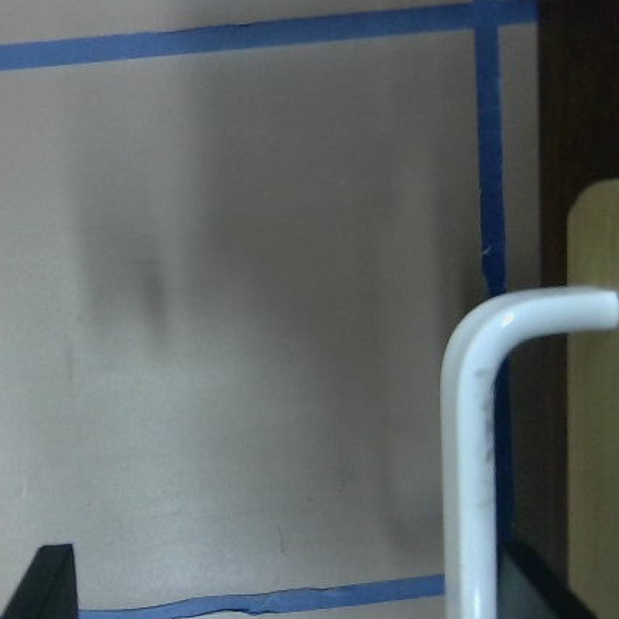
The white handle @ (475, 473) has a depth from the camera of 17 centimeters.
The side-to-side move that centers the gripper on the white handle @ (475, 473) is 5 centimeters right.
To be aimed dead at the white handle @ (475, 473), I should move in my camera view up.
